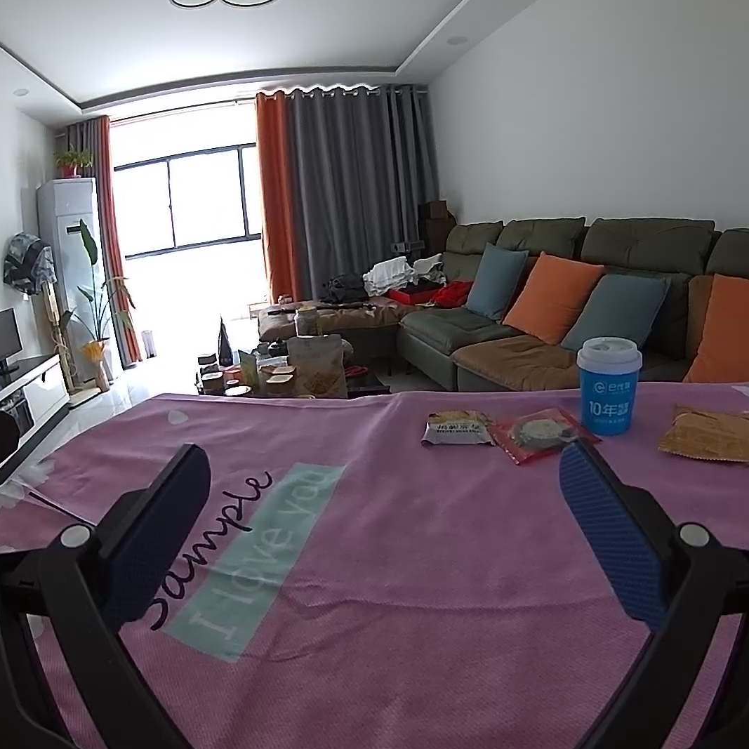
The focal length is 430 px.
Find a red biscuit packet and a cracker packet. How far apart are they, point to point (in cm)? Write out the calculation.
Red biscuit packet: pixel (537, 435), depth ≈ 33.5 cm
Cracker packet: pixel (467, 429), depth ≈ 35.0 cm
Gap in the image plane ≈ 5.8 cm
Depth gap = 35.0 − 33.5 = 1.5 cm
Total distance = √(gap in the image plane² + depth gap²) = √(5.8² + 1.5²) = 6.0 cm
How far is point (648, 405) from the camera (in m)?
0.359
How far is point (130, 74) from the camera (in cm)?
243.5
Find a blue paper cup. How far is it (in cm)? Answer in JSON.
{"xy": [607, 362], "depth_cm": 31.7}
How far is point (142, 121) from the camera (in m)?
3.222
